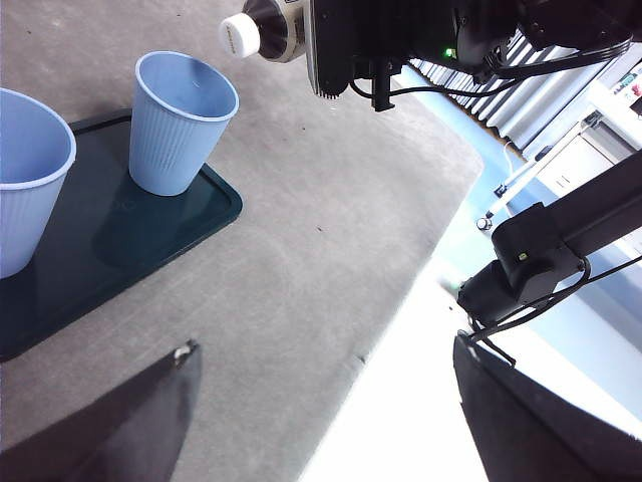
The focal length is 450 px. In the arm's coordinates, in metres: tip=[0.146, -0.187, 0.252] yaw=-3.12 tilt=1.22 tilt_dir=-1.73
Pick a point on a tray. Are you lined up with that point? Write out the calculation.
Tray: pixel (112, 231)
Where the gripper would land if lowered vertically: below the picture
Gap right in the picture ≈ -0.099 m
Gap up in the picture ≈ 0.217 m
Picture right, in the arm's axes = (cos(yaw), sin(yaw)) = (cos(-3.12), sin(-3.12)) = (-1.000, -0.022)
Picture up, in the arm's axes = (-sin(yaw), cos(yaw)) = (0.022, -1.000)
Move = gap right × picture right + gap up × picture up = -0.099 × (-1.000, -0.022) + 0.217 × (0.022, -1.000) = (0.104, -0.215) m
Target = tip + move = (0.146, -0.187) + (0.104, -0.215) = (0.250, -0.402) m
Distance to move = √(0.104² + (-0.215)²) = 0.239 m
Lined up (within 0.02 m)? 0.239 ≥ 0.02, so no
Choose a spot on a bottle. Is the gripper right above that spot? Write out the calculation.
Bottle: pixel (268, 29)
Where the gripper would land if lowered vertically: below the picture
Gap right in the picture ≈ -0.035 m
Gap up in the picture ≈ 0.265 m
Picture right, in the arm's axes = (cos(yaw), sin(yaw)) = (cos(-3.12), sin(-3.12)) = (-1.000, -0.022)
Picture up, in the arm's axes = (-sin(yaw), cos(yaw)) = (0.022, -1.000)
Move = gap right × picture right + gap up × picture up = -0.035 × (-1.000, -0.022) + 0.265 × (0.022, -1.000) = (0.041, -0.264) m
Target = tip + move = (0.146, -0.187) + (0.041, -0.264) = (0.187, -0.451) m
Distance to move = √(0.041² + (-0.264)²) = 0.267 m
Lined up (within 0.02 m)? 0.267 ≥ 0.02, so no
